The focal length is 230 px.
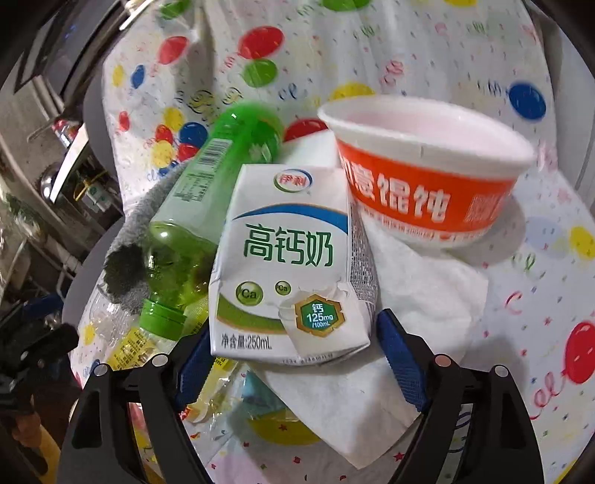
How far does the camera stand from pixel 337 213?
4.69 inches

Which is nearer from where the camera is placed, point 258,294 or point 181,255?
point 258,294

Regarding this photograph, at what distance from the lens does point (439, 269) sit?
115mm

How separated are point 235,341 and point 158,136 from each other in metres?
0.337

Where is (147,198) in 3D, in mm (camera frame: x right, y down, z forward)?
(-139, -50, 172)

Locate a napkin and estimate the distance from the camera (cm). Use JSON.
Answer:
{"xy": [409, 305], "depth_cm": 10.9}

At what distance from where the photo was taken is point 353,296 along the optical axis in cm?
10.1

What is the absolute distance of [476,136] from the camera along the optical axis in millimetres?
118

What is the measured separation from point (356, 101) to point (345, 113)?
0.026 metres

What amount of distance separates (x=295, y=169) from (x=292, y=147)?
8.6 cm

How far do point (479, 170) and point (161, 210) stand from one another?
0.569ft

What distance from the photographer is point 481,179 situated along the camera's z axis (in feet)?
0.234

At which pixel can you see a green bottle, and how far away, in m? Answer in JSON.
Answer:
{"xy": [208, 208], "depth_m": 0.130}

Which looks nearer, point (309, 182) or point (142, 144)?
point (309, 182)

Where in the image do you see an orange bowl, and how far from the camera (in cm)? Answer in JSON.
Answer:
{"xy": [427, 178], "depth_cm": 8.4}

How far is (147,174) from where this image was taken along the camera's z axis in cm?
31.0

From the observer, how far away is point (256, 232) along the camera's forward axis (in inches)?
4.28

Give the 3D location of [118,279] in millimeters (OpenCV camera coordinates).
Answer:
(-149, 21, 145)

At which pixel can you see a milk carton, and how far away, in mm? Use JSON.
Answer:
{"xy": [290, 261], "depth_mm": 105}

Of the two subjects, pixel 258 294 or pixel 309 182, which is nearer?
pixel 258 294

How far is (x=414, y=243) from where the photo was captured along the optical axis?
11.7 centimetres
